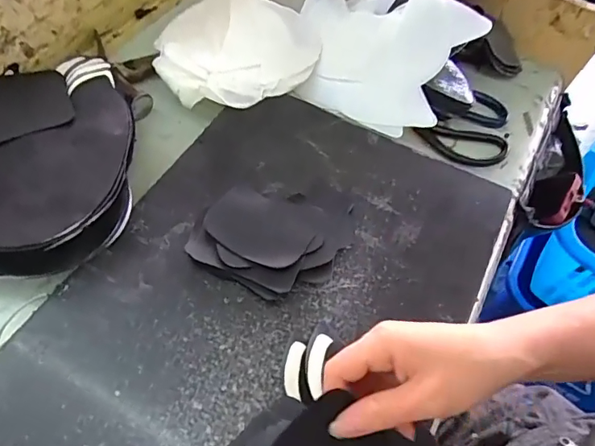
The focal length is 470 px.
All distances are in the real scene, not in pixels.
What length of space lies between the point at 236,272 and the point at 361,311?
4.18 inches

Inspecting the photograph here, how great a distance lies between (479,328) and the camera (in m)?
0.287

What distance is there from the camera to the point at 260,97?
50.8 cm

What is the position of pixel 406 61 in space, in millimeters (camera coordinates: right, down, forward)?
(123, -183, 548)

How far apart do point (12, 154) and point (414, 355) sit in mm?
359

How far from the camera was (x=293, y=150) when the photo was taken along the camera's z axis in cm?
47.3

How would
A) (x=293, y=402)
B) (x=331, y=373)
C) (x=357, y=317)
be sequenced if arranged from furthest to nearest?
(x=357, y=317), (x=293, y=402), (x=331, y=373)

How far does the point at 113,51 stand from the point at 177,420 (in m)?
0.480

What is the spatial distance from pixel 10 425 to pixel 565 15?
0.717m

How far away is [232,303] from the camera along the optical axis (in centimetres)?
37.3

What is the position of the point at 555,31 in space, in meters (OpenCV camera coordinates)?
(0.325, -0.241, 0.620)

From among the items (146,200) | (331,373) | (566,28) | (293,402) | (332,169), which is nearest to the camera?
(331,373)

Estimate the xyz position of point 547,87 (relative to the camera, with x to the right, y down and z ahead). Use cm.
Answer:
(31.8, -17.2, 62.4)

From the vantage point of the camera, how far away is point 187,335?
35.5 centimetres

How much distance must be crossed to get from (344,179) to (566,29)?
385 millimetres

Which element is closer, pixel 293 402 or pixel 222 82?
pixel 293 402

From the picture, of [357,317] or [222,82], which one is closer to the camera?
[357,317]

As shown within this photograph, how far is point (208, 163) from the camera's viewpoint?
1.474ft

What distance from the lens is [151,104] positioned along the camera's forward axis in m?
0.508

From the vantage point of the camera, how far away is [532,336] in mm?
281

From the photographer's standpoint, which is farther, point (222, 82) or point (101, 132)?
point (222, 82)

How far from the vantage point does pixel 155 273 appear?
380 millimetres

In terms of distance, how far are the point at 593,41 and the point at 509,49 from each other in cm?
9.5
